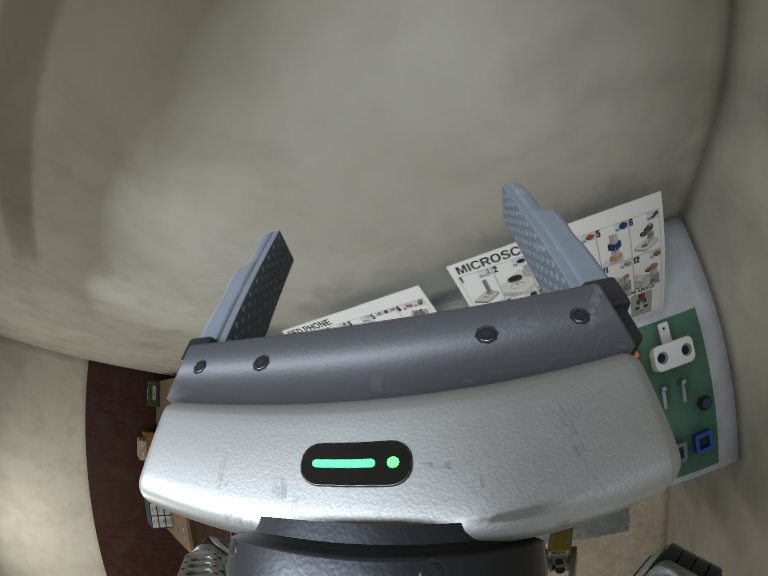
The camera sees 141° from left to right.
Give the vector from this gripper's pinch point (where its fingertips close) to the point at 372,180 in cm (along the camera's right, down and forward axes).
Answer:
(-1.9, -11.4, 25.7)

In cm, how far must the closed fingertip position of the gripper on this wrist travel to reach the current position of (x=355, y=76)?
20.7

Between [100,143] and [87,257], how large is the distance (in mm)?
371

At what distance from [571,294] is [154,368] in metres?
2.48

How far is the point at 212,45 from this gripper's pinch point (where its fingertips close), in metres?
0.25

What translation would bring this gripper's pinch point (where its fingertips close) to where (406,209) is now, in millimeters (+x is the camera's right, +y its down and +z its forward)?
(32, -90, 325)

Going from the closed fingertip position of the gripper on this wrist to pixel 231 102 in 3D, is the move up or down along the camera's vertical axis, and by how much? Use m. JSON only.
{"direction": "up", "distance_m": 0.161}

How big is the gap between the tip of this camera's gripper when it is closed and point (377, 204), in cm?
32.2

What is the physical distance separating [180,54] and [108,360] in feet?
7.54

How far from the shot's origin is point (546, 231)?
3.90 inches

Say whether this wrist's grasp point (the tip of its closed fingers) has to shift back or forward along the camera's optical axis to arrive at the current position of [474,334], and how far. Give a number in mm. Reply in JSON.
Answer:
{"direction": "back", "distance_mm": 89}

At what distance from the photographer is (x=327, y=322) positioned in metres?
0.73

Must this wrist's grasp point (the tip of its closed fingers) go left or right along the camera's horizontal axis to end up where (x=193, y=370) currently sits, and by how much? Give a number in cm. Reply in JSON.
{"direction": "left", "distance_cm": 5.4}

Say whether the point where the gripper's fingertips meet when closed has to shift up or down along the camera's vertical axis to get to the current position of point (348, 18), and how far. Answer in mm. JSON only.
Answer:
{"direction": "up", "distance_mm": 199}

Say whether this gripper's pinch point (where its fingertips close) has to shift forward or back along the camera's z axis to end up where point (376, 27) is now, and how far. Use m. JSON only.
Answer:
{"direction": "forward", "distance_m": 0.058}

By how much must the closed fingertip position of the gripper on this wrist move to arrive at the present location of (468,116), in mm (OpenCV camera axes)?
(93, -164, 162)

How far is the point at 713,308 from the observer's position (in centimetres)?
41.7

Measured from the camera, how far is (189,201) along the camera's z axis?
0.39 m

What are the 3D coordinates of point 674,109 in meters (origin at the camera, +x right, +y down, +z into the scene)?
(0.409, -0.251, 0.250)

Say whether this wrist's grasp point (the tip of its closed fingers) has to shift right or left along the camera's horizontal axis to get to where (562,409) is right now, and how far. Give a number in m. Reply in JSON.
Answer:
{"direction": "right", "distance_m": 0.026}
